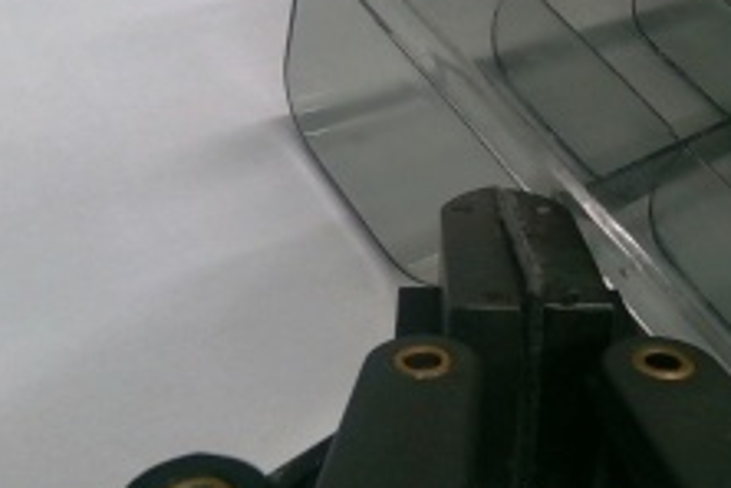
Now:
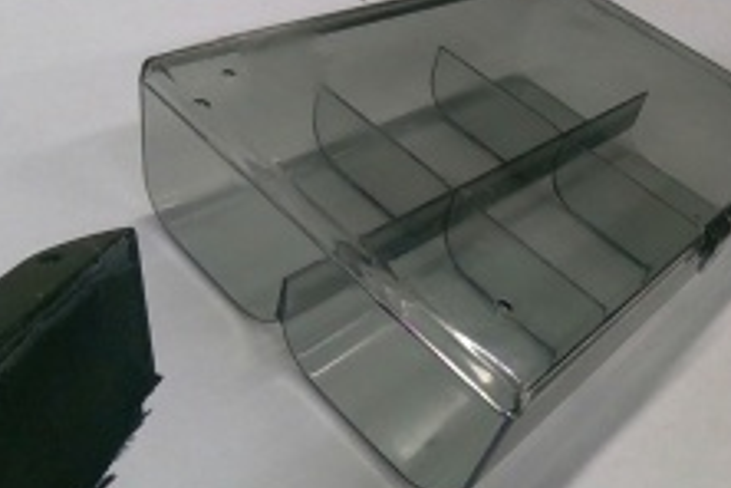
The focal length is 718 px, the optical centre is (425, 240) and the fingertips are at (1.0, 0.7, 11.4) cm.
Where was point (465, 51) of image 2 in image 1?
out of view
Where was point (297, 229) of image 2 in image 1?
[490, 156]
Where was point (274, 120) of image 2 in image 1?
[469, 10]
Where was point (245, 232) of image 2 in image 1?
[412, 154]
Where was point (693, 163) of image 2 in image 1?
out of view
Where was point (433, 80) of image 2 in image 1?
out of view
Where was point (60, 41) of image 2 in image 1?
out of view
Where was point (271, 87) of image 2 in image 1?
out of view
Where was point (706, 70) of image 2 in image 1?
out of view
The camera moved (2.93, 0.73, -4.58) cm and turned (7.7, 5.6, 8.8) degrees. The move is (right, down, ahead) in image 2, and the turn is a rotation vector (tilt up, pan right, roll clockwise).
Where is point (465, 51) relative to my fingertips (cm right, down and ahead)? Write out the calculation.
In image 1: out of view, so can't triangulate
Estimated depth ~ 28.0 cm
Right of the camera = (x - centre x) * depth / focal length = (465 - 425) * 28.0 / 718 = 1.6 cm
Down from the camera = (y - centre y) * depth / focal length = (51 - 240) * 28.0 / 718 = -7.4 cm
Offset = (right, down, depth) - fingertips = (1.6, -7.4, 28.0) - (1.0, 0.7, 11.4) = (0.6, -8.1, 16.6) cm
Would closing now pinch that exact spot? no
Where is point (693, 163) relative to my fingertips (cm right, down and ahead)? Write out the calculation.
In image 1: out of view, so can't triangulate
Estimated depth ~ 27.6 cm
Right of the camera = (x - centre x) * depth / focal length = (693 - 425) * 27.6 / 718 = 10.3 cm
Down from the camera = (y - centre y) * depth / focal length = (163 - 240) * 27.6 / 718 = -3.0 cm
Offset = (right, down, depth) - fingertips = (10.3, -3.0, 27.6) - (1.0, 0.7, 11.4) = (9.3, -3.7, 16.2) cm
Would closing now pinch that exact spot? no
